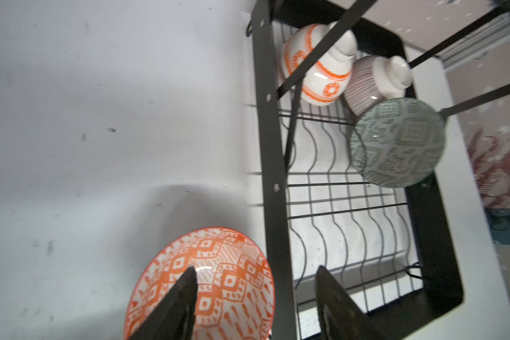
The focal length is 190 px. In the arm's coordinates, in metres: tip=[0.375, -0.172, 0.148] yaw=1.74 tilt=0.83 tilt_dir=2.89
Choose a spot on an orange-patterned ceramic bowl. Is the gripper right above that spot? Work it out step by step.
Orange-patterned ceramic bowl: pixel (236, 288)
Going straight down, the gripper lands at: (207, 249)
Error right in the picture ≈ 0.029 m
Error up in the picture ≈ -0.034 m
Picture right, in the arm's axes = (cos(yaw), sin(yaw)) = (cos(1.74), sin(1.74)) = (-0.168, 0.986)
Picture up, in the arm's axes = (-sin(yaw), cos(yaw)) = (-0.986, -0.168)
Move = error right * picture right + error up * picture up = 0.029 * (-0.168, 0.986) + (-0.034) * (-0.986, -0.168) = (0.029, 0.034) m
Goal = tip + move = (0.375, -0.172) + (0.029, 0.034) = (0.404, -0.138) m
Length of the move = sqrt(0.029^2 + 0.034^2) = 0.045 m
Lined up (within 0.02 m)? 0.045 >= 0.02, so no
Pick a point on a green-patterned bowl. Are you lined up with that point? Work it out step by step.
Green-patterned bowl: pixel (397, 142)
Going straight down, the gripper lands at: (207, 249)
Error right in the picture ≈ 0.265 m
Error up in the picture ≈ 0.130 m
Picture right, in the arm's axes = (cos(yaw), sin(yaw)) = (cos(1.74), sin(1.74)) = (-0.168, 0.986)
Picture up, in the arm's axes = (-sin(yaw), cos(yaw)) = (-0.986, -0.168)
Move = error right * picture right + error up * picture up = 0.265 * (-0.168, 0.986) + 0.130 * (-0.986, -0.168) = (-0.173, 0.239) m
Goal = tip + move = (0.375, -0.172) + (-0.173, 0.239) = (0.202, 0.067) m
Length of the move = sqrt((-0.173)^2 + 0.239^2) = 0.295 m
Lined up (within 0.02 m)? 0.295 >= 0.02, so no
